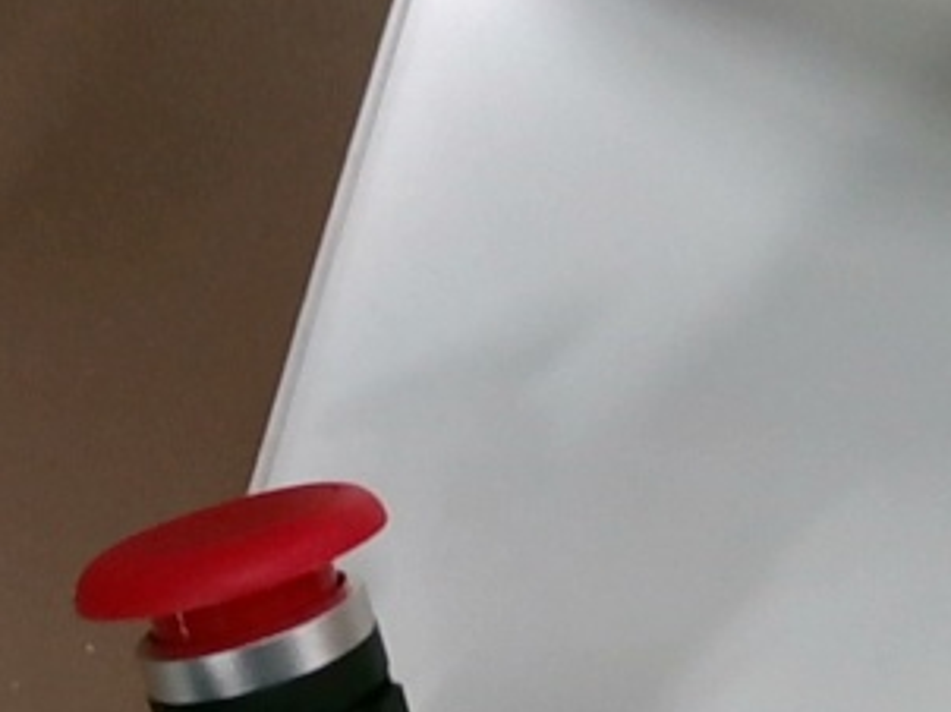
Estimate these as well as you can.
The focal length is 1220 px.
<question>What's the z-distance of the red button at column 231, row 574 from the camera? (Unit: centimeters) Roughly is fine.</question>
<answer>around 14 centimeters</answer>
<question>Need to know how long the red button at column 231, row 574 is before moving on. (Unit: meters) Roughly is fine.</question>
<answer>around 0.04 meters</answer>
